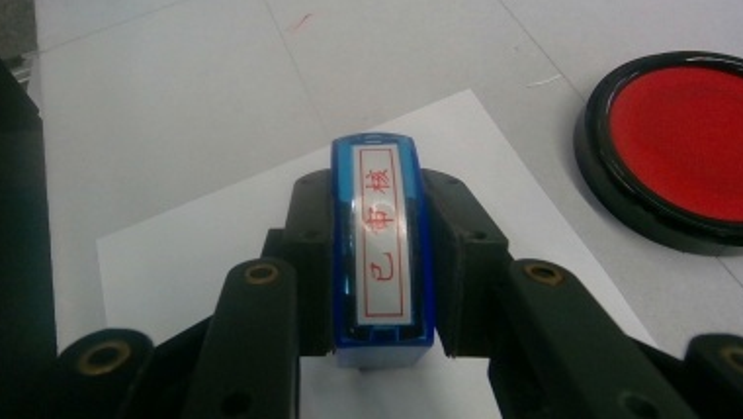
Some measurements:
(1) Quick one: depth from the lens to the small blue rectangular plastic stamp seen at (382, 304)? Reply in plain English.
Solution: Roughly 3.3 in from the viewpoint.
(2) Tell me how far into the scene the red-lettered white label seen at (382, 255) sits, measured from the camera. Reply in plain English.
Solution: It's about 3.4 in away.
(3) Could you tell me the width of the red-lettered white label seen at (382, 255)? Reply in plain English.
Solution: About 0.4 in.
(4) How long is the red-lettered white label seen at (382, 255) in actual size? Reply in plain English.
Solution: Around 1.5 in, longest side.
